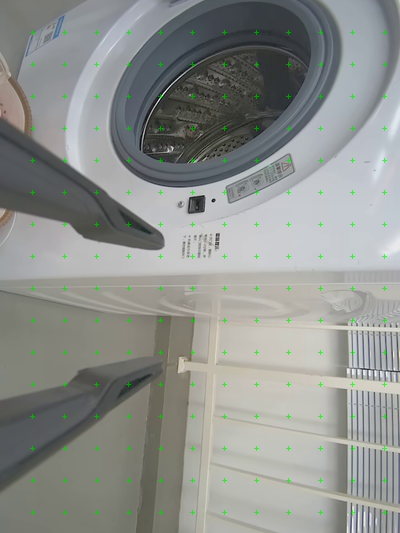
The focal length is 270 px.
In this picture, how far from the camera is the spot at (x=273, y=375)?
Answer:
~114.1 cm
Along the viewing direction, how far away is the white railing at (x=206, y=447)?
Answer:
~115.7 cm
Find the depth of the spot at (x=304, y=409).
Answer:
~119.5 cm
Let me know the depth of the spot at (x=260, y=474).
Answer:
~114.6 cm
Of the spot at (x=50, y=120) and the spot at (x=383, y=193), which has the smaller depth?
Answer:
The spot at (x=383, y=193)
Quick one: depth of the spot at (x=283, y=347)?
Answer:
~129.2 cm
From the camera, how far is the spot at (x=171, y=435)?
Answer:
~116.1 cm
